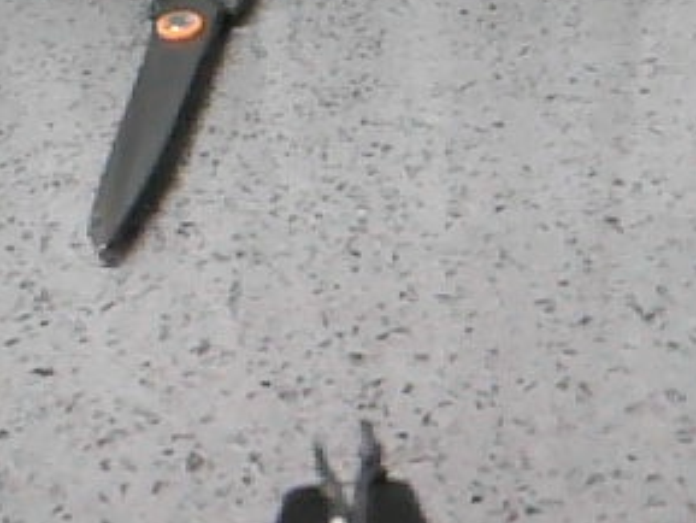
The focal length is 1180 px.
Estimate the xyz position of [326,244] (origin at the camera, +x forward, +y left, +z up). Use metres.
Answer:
(0.226, 0.004, 0.003)

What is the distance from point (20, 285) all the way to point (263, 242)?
4.6cm

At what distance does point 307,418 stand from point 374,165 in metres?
0.07

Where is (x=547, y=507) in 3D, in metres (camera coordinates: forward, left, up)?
(0.173, -0.029, -0.036)

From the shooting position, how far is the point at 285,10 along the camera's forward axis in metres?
0.31

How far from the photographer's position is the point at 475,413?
18.8 cm

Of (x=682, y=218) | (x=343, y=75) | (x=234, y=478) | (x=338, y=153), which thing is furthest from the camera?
(x=343, y=75)

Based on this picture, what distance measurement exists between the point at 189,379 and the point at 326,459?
0.113 ft

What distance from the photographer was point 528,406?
189mm

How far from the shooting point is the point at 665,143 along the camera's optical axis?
0.815 ft

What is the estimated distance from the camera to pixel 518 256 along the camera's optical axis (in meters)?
0.22

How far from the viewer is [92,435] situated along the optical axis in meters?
0.19

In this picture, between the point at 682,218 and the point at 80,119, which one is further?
the point at 80,119

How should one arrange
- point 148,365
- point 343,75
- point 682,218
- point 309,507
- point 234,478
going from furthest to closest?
1. point 343,75
2. point 682,218
3. point 148,365
4. point 234,478
5. point 309,507

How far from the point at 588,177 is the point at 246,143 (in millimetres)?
74

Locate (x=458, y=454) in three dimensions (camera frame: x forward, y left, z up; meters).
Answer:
(0.181, -0.017, -0.030)

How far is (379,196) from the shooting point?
0.24 metres

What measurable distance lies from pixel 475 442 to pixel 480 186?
0.07m

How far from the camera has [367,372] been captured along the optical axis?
19.7 cm

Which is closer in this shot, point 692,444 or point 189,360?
point 692,444

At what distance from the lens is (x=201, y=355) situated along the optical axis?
202mm

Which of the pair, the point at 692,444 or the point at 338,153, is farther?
the point at 338,153

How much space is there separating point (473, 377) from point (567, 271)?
34 mm
